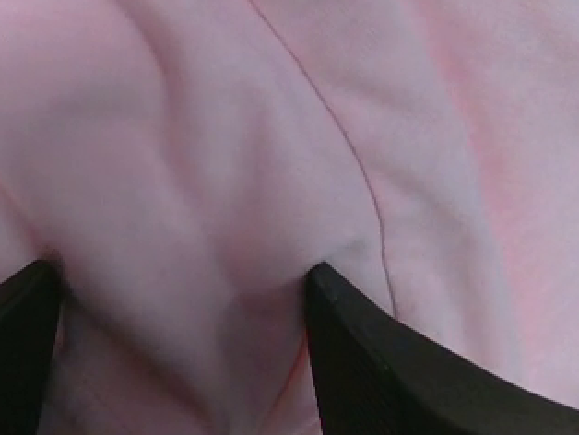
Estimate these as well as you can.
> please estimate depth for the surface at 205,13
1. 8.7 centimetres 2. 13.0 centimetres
2
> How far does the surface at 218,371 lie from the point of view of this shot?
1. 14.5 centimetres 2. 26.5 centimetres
1
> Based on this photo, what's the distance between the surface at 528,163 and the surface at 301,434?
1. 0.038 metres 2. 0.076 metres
2
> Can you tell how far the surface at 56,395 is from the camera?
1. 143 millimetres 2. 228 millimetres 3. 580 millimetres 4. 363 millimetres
1
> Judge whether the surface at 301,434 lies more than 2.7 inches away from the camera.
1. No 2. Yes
2
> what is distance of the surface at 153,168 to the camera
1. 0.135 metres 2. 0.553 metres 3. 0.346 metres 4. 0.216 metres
1
